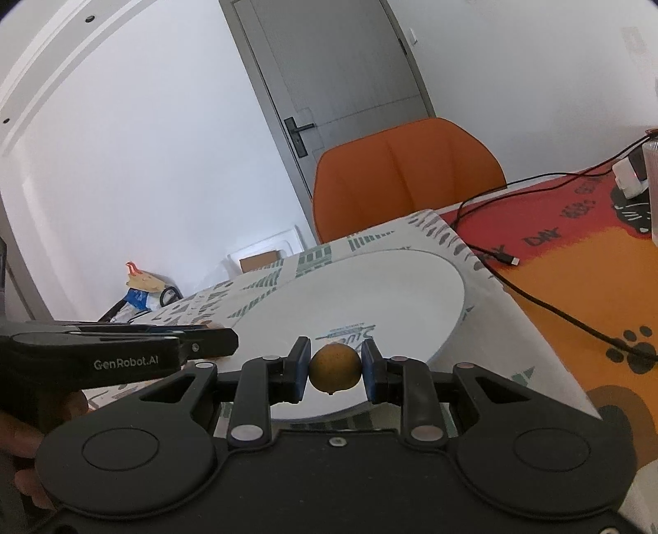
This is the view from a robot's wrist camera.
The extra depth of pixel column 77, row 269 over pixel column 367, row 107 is 1.0 feet.
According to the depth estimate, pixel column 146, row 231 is 5.6 feet from the camera.
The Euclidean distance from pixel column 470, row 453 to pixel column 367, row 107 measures 5.6 feet.
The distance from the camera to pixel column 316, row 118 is 4.9 feet.
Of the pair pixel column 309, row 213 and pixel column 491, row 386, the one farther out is pixel column 309, row 213.
